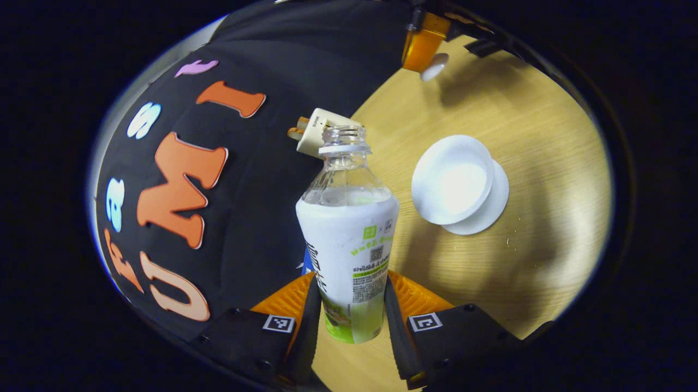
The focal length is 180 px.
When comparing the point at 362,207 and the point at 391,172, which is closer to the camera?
the point at 362,207

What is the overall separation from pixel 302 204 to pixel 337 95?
2.501 ft

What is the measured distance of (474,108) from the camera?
0.583ft

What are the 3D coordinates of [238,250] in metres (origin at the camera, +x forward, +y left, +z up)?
(0.438, 0.344, -0.175)

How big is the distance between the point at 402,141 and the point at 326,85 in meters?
0.539

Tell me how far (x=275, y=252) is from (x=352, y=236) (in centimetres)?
51.7

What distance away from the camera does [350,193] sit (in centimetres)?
8.1

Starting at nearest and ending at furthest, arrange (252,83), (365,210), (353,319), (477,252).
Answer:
(365,210), (353,319), (477,252), (252,83)

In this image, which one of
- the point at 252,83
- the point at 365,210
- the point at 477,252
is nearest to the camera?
the point at 365,210

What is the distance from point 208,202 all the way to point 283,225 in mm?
273

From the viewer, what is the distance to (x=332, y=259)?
0.276ft

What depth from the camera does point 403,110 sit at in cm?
36.4

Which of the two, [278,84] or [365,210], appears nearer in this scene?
[365,210]

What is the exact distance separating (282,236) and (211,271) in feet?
0.935

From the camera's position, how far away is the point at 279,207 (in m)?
0.543

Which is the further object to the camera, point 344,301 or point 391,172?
point 391,172

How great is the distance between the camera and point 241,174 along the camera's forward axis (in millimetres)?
494

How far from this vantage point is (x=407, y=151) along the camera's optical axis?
1.047 ft

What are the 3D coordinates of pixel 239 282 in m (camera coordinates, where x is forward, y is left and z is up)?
(0.411, 0.346, -0.294)

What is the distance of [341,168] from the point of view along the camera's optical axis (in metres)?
0.090

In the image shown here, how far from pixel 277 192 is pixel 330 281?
0.520 m

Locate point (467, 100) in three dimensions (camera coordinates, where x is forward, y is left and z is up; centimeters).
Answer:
(19.0, -19.3, 18.6)

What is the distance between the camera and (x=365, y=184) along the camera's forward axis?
3.38 inches
